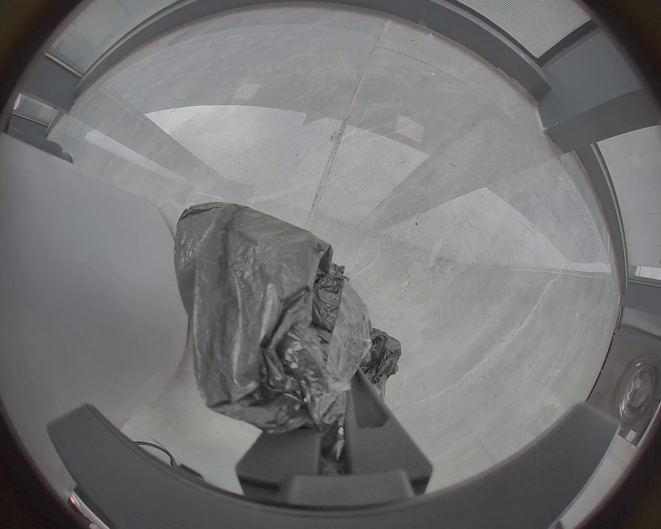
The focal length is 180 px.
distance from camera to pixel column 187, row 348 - 12 cm.
